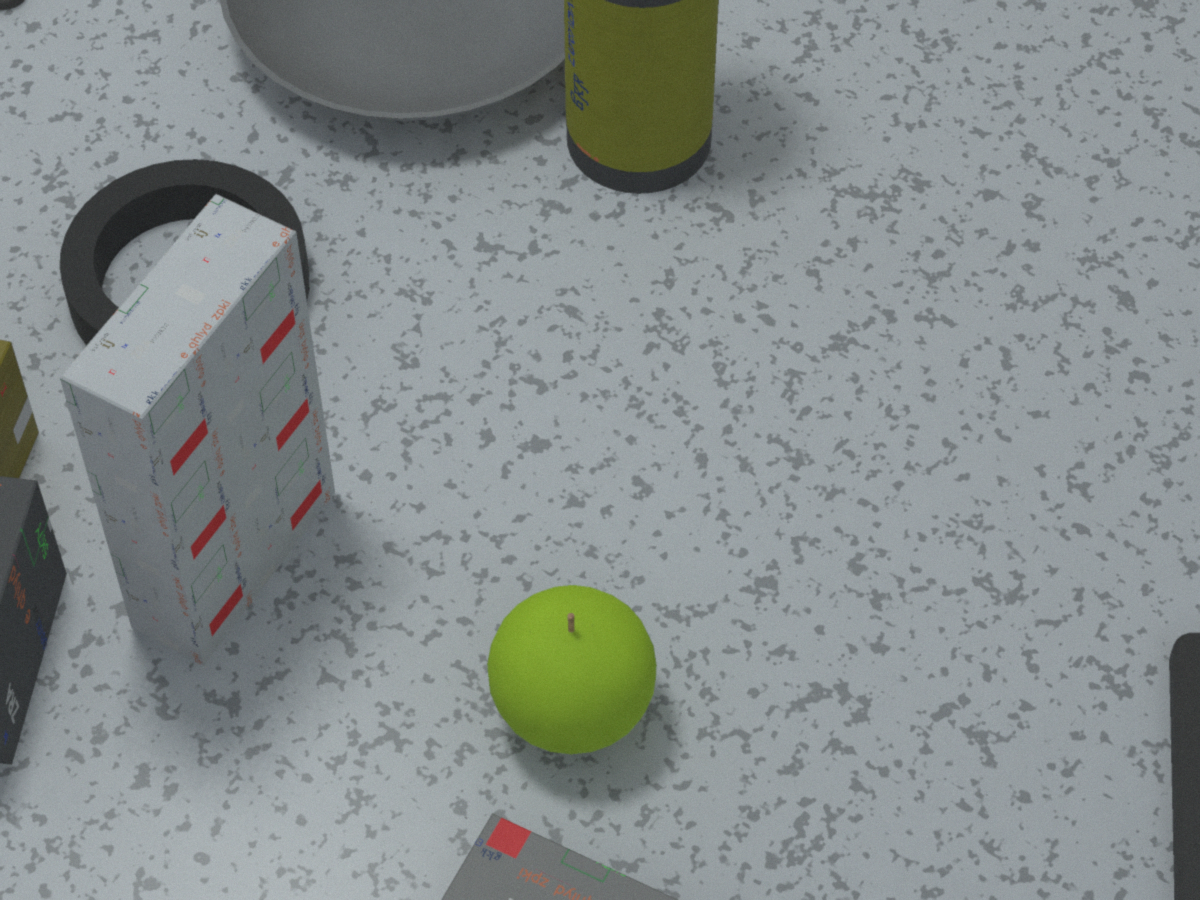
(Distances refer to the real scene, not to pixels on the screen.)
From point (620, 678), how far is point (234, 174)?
31.6 cm

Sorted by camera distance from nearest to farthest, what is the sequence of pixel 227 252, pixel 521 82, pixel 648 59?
1. pixel 227 252
2. pixel 648 59
3. pixel 521 82

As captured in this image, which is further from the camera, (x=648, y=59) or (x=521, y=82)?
(x=521, y=82)

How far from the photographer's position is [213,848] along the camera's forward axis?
39.90 inches

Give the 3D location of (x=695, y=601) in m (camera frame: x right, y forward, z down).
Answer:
(0.038, 1.074, 0.061)

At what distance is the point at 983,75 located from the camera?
4.046 feet

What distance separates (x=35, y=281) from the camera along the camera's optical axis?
1166 mm

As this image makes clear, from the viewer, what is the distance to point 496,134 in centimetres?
121.4

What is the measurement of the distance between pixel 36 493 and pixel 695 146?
1.110 ft

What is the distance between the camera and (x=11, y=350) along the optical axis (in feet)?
3.509

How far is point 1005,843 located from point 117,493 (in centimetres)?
35.8

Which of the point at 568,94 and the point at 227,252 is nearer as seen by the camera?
the point at 227,252

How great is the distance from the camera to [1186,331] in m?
1.150

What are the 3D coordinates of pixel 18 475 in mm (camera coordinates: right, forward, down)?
(-240, 1106, 11)

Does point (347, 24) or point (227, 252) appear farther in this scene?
point (347, 24)

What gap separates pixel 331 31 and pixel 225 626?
323 millimetres

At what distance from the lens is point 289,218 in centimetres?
115.5

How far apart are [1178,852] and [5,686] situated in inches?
17.54

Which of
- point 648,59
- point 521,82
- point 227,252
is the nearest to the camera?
point 227,252

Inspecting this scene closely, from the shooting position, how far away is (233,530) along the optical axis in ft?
3.368

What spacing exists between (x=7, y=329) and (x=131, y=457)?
9.14 inches

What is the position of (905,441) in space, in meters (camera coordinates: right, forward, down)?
(0.128, 1.118, -0.004)

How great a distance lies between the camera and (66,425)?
112.3 cm
